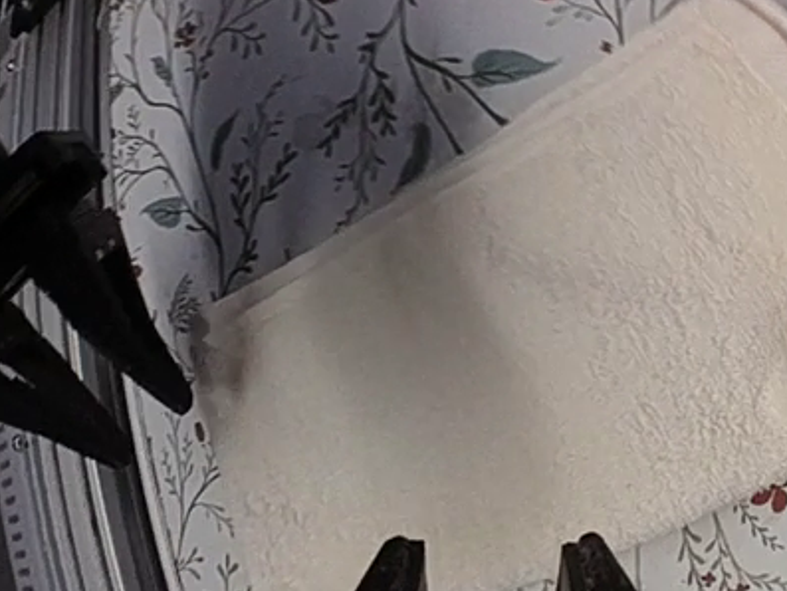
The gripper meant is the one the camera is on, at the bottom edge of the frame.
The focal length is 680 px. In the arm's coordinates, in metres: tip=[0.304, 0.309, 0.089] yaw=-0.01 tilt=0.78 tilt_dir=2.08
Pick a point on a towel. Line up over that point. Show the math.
Towel: at (684, 282)
Spot straight below the gripper: (644, 466)
Offset right in the image ≈ 0.013 m
Offset up in the image ≈ 0.052 m
Image right, in the arm's axes = (cos(yaw), sin(yaw)) = (cos(-0.01), sin(-0.01)) = (1.000, -0.010)
Image up, in the arm's axes = (-sin(yaw), cos(yaw)) = (0.010, 1.000)
Move = offset right * image right + offset up * image up = 0.013 * (1.000, -0.010) + 0.052 * (0.010, 1.000) = (0.014, 0.052) m
Target = tip + move = (0.304, 0.309) + (0.014, 0.052) = (0.318, 0.361) m
Distance to move = sqrt(0.014^2 + 0.052^2) = 0.054 m
Lined up before moving (within 0.02 m)? 0.054 >= 0.02, so no
